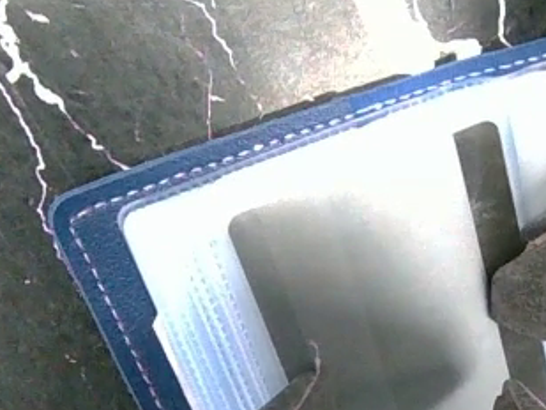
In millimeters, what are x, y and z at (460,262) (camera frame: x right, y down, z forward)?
(38, 11, 150)

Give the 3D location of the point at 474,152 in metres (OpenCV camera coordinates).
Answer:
(0.039, -0.010, 0.147)

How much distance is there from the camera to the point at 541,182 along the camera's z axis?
15.0 centimetres

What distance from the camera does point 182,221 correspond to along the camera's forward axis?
14.2 centimetres

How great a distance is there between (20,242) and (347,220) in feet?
0.191

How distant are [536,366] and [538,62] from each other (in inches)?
2.56

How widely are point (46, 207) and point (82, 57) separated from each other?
0.088ft

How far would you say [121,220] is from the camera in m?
0.142

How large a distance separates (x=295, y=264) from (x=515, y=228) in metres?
0.045

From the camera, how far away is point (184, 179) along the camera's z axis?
143mm

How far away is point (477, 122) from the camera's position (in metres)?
0.146

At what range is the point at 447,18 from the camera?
14.9 centimetres

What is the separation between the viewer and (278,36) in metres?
0.145

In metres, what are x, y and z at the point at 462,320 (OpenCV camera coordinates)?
(0.039, 0.024, 0.154)

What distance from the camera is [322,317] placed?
0.149m

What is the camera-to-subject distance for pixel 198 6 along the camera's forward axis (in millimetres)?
141

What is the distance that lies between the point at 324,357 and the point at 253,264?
0.95 inches
